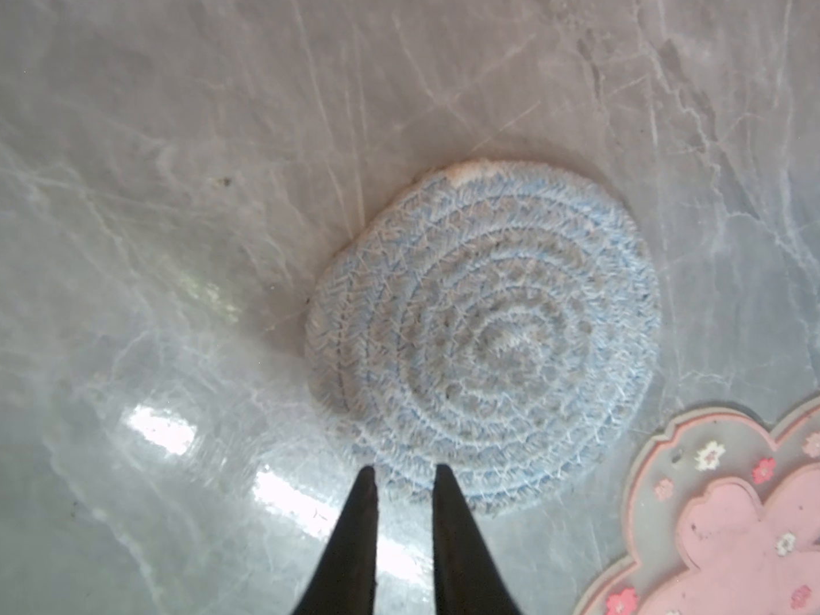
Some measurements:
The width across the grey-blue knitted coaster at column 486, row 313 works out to 10.8 cm.
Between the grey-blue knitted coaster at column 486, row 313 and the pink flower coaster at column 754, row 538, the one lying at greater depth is the pink flower coaster.
